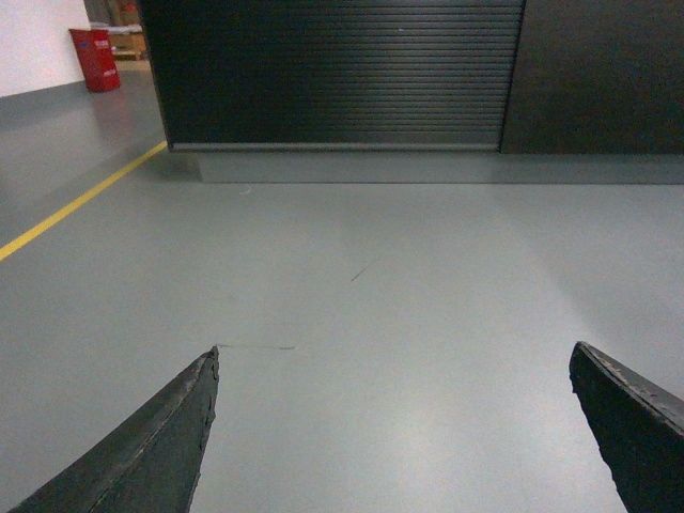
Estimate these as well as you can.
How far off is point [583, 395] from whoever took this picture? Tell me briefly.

Close to 9.1 cm.

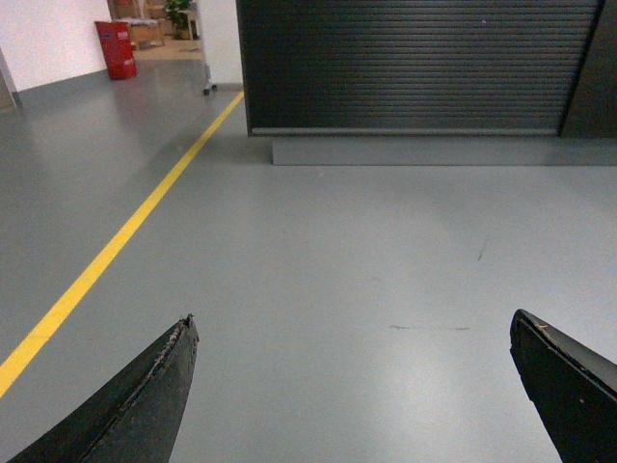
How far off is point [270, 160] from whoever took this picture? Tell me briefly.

Close to 182.0 cm.

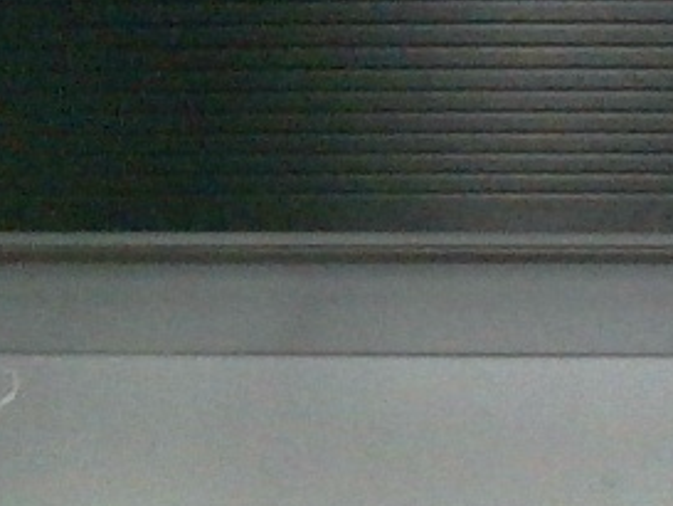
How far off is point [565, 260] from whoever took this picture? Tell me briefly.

Close to 105.4 cm.

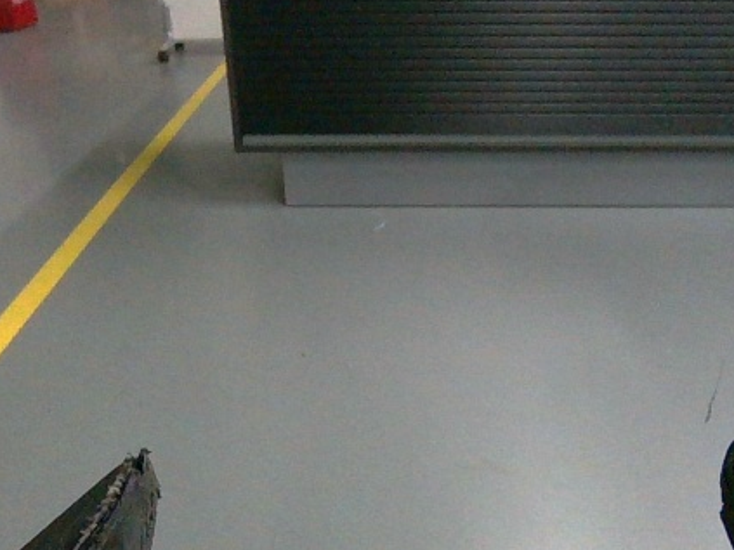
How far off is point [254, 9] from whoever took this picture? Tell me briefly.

Close to 138.5 cm.

